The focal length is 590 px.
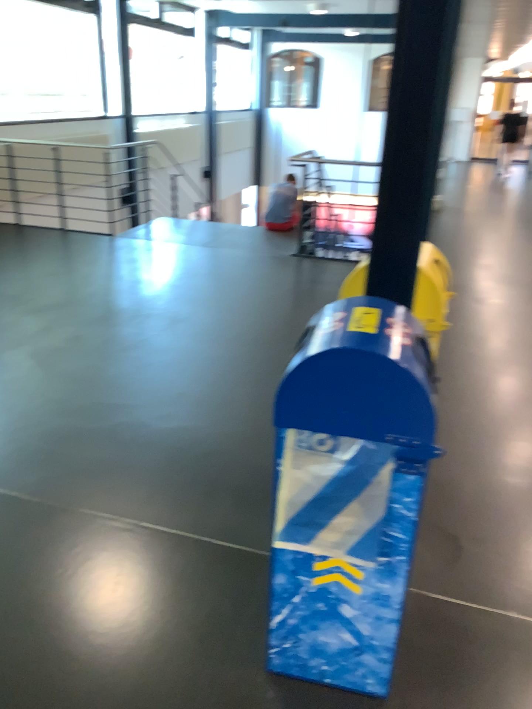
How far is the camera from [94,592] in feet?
6.52

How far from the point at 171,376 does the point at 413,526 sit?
229 cm

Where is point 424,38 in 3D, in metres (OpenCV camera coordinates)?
(0.42, -0.82, 1.56)

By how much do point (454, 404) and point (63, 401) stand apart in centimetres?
217

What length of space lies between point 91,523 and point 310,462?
126cm

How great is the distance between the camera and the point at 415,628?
1905 mm

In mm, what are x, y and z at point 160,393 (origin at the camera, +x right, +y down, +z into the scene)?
(-590, 264, 3318)

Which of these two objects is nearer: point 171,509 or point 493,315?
point 171,509

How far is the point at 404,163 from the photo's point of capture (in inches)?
66.9

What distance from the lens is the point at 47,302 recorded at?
185 inches

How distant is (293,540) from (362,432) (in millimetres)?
386

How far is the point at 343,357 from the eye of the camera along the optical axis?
1.31 meters

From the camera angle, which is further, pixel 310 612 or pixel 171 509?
pixel 171 509

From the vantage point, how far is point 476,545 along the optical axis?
227 centimetres

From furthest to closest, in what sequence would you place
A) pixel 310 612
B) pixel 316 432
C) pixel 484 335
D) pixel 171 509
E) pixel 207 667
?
1. pixel 484 335
2. pixel 171 509
3. pixel 207 667
4. pixel 310 612
5. pixel 316 432

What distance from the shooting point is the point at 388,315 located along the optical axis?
1499 mm

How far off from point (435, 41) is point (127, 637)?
195 centimetres

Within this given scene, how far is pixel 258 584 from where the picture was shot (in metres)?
2.08

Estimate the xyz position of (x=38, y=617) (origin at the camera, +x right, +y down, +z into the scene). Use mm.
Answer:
(-730, 875, 1891)

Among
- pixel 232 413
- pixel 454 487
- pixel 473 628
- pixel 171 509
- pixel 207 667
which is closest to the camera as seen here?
pixel 207 667

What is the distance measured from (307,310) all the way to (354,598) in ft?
9.90

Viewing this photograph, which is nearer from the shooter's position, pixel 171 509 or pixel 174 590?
pixel 174 590

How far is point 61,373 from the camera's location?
11.5ft
